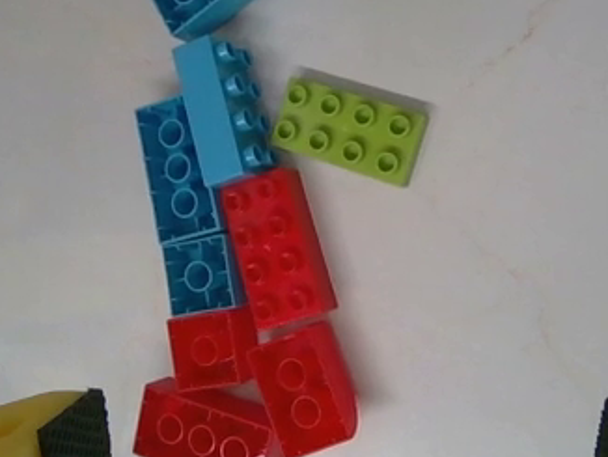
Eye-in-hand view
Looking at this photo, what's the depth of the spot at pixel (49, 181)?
Roughly 0.383 meters.
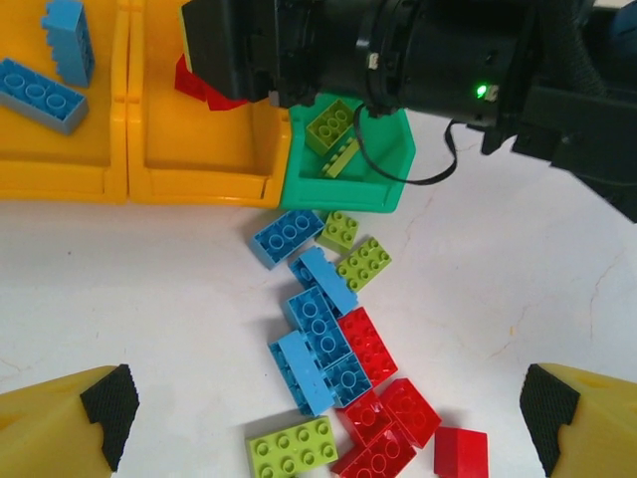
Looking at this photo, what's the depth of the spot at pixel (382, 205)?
Roughly 0.383 meters.
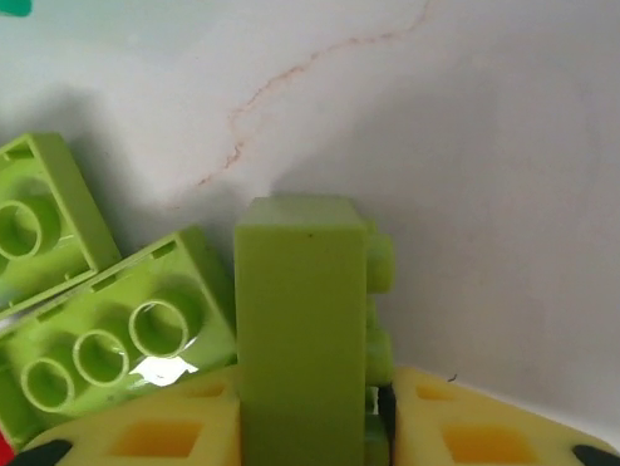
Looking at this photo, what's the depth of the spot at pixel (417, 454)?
Roughly 0.063 meters.
